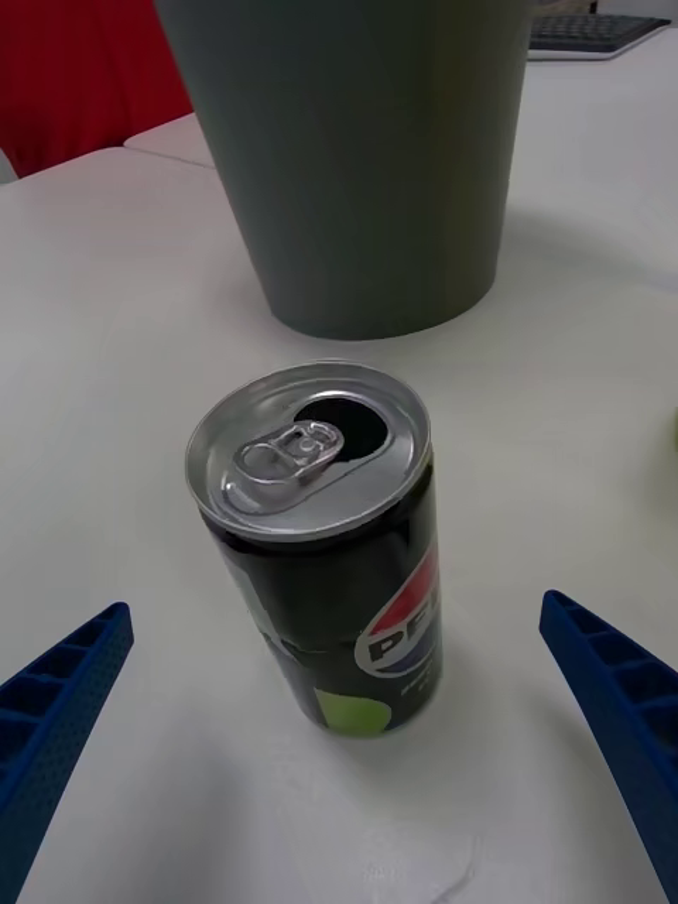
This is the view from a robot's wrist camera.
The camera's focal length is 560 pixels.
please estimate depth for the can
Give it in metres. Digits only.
0.102
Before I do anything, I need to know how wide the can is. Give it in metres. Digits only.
0.048
